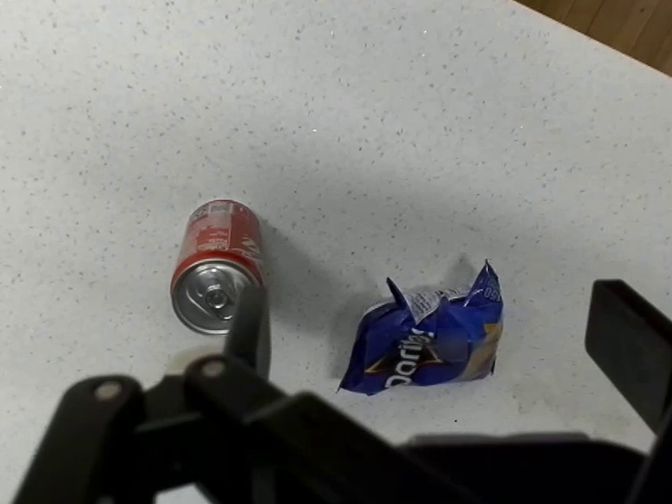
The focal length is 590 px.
Tell me the distance from the viewpoint to the spot at pixel (334, 155). (Unit: millimeters) 437 millimeters.
What's the z-distance of the spot at pixel (107, 155) from the camera? (Unit: millimeters) 415 millimeters.
I'd like to know the distance between the spot at pixel (274, 107) and the spot at pixel (107, 155). (Unit: millimeters) 124 millimeters.
What distance separates the spot at pixel (274, 107) from the camera? (Unit: millimeters) 418 millimeters.
How far apart, point to point, are the spot at pixel (334, 155) and the spot at pixel (272, 197)? (Unit: millimeters) 56 millimeters.
Nearer to camera: the spot at pixel (272, 197), or the spot at pixel (103, 15)? The spot at pixel (103, 15).
I want to know how far the spot at pixel (216, 85) is from the spot at pixel (405, 144). (Unit: millimeters) 143 millimeters.
How much distance separates the camera from the spot at pixel (216, 85)? (Unit: millimeters) 406 millimeters.
